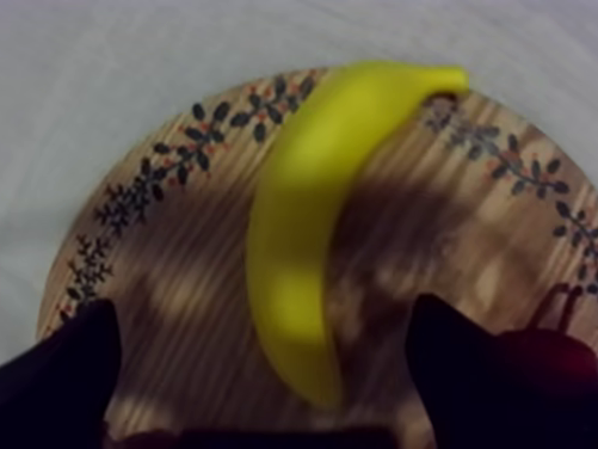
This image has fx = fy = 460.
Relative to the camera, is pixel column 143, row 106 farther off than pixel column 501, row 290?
yep

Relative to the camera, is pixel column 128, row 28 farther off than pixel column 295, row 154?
yep

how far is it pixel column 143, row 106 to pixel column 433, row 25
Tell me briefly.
~16.0 cm

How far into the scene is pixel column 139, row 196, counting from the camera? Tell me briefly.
Close to 20.5 cm.

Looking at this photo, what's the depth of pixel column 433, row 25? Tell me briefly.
About 21.8 cm.

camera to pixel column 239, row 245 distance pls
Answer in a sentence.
The camera is 20.6 cm from pixel column 239, row 245.

